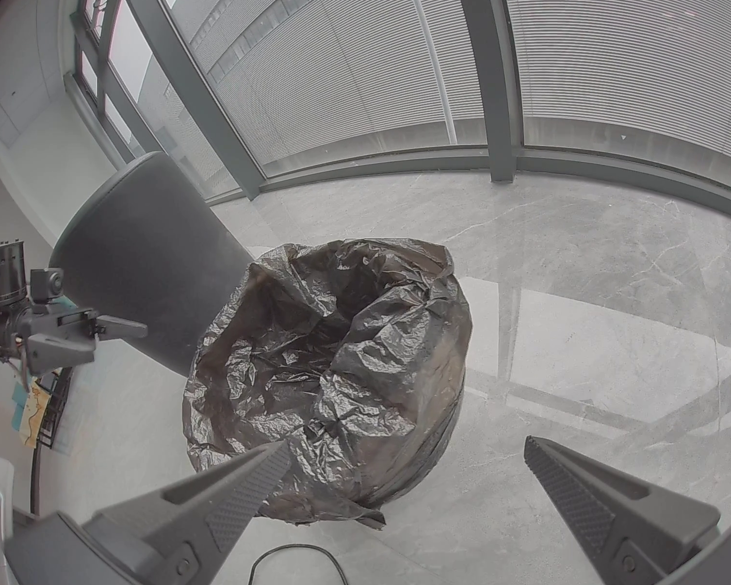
z offset pixel (238, 145) from pixel (320, 121):
13.7 inches
